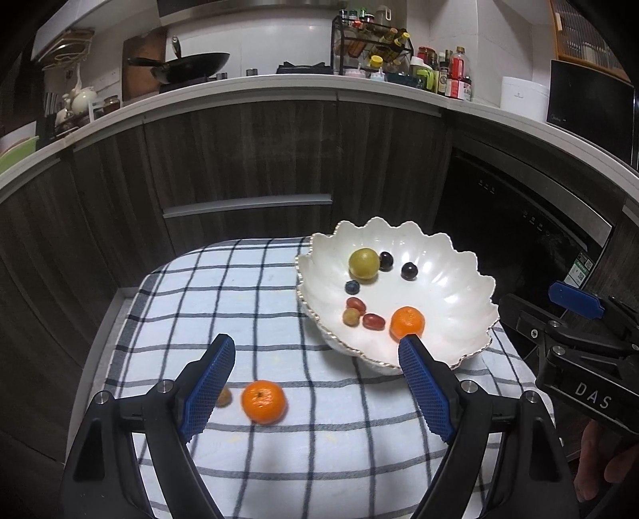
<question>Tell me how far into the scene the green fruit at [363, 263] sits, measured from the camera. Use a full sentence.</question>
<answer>The distance from the camera to the green fruit at [363, 263] is 14.1 inches.</answer>
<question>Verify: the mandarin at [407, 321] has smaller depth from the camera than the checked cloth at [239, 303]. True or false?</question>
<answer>true</answer>
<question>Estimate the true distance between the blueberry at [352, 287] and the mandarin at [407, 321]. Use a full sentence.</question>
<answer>The mandarin at [407, 321] lies at a distance from the blueberry at [352, 287] of about 4.0 inches.</answer>
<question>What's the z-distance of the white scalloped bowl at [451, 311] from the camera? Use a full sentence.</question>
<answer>The distance from the camera to the white scalloped bowl at [451, 311] is 12.7 inches.</answer>
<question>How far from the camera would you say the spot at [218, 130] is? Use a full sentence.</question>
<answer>Relative to the camera, the spot at [218, 130] sits at a depth of 23.0 inches.</answer>
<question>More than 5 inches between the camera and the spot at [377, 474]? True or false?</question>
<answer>true</answer>
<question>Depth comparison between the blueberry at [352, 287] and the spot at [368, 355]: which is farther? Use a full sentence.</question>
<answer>From the camera's viewpoint, the farther of the blueberry at [352, 287] and the spot at [368, 355] is the blueberry at [352, 287].</answer>
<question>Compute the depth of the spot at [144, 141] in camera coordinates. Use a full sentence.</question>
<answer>The distance between the lens and the spot at [144, 141] is 21.2 inches.</answer>
